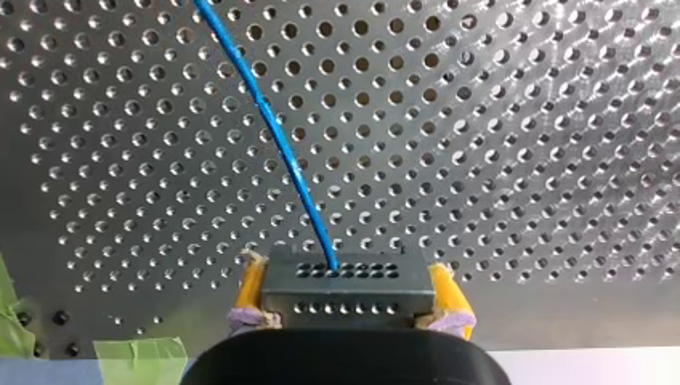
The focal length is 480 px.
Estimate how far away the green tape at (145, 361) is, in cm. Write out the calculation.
Physical size ≈ 6.9 cm
Opposite edges: (100, 361), (186, 361)
Size in the image = 186 - 100 = 86 px
Depth = focal length × physical size / size in the image = 480 × 6.9 / 86 = 38.5 cm
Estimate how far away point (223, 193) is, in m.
0.319
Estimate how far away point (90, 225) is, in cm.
33.1
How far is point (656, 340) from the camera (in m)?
0.363
